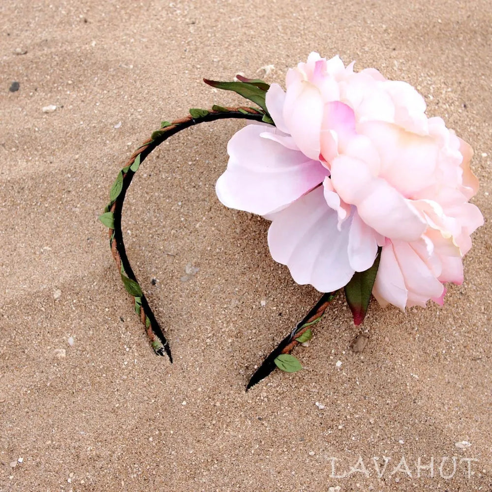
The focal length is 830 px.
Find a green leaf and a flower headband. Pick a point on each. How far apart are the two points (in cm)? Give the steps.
Green leaf: pixel (361, 291), depth ~ 48.4 cm
Flower headband: pixel (335, 191), depth ~ 44.2 cm
Gap in the image plane ~ 5.8 cm
Depth gap = 48.4 - 44.2 = 4.2 cm
Total distance = sqrt(gap in the image plane**2 + depth gap**2) = sqrt(5.8**2 + 4.2**2) = 7.2 cm
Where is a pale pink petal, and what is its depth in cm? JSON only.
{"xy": [264, 172], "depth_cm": 46.9}
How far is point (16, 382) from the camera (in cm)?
54.6
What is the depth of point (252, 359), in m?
0.543
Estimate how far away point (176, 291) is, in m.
0.552
